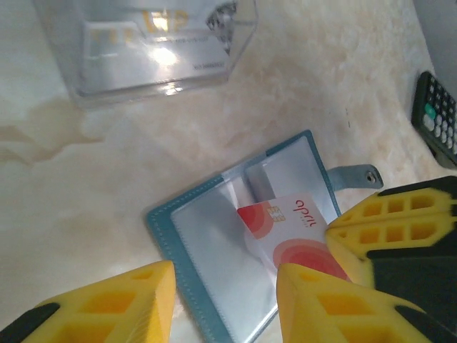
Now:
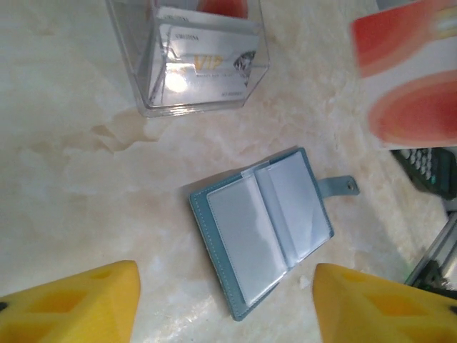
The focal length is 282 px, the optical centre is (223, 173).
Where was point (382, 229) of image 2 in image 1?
hidden
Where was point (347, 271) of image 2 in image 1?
on the gripper
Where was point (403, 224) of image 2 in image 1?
hidden
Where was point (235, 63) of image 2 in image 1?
[209, 21]
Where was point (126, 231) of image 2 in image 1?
[60, 276]
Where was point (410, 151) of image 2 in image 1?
[435, 121]
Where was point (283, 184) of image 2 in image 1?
[284, 181]
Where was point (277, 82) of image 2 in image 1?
[272, 46]
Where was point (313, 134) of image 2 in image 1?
[320, 111]
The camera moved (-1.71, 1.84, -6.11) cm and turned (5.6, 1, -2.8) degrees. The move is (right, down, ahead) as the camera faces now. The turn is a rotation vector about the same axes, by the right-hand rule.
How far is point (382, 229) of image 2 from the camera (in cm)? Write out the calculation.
In image 1: hidden, so can't triangulate
Depth by eye ≈ 38.8 cm
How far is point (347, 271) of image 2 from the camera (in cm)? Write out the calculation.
In image 1: it moves with the camera, so can't triangulate
Depth by eye ≈ 8.4 cm
